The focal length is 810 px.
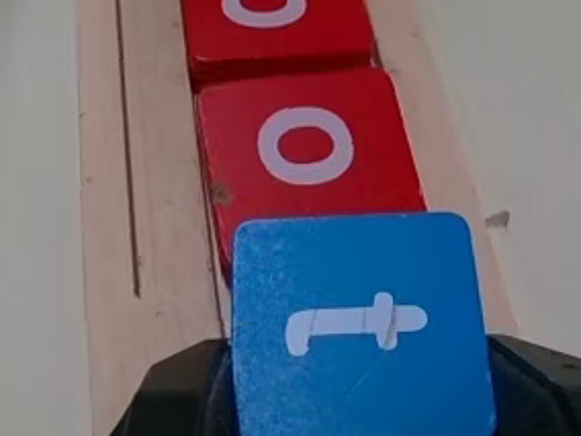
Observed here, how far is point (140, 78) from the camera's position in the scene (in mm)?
133

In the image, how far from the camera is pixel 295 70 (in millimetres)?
128

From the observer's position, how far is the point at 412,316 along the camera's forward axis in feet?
0.31

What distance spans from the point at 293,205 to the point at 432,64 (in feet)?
0.16

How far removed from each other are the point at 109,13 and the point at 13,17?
0.079 ft

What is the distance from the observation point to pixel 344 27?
131 mm

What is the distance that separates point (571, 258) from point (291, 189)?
4.8 centimetres

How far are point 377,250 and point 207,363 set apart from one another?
0.03 metres

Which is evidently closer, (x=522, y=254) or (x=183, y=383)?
(x=183, y=383)

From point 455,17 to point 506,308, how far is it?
0.06 metres

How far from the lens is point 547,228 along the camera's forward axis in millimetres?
129

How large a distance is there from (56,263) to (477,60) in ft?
0.27

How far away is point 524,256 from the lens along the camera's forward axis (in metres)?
0.13

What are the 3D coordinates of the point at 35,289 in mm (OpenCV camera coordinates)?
(-38, 11, 120)

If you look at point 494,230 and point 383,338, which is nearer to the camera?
point 383,338

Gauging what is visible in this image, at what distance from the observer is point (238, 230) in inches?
3.92

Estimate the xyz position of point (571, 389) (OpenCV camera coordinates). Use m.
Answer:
(0.027, 0.017, 0.077)

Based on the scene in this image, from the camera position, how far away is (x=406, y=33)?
0.14 metres

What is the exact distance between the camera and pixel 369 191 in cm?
10.9

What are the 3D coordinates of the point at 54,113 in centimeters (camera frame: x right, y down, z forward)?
(-4.0, -1.8, 13.9)
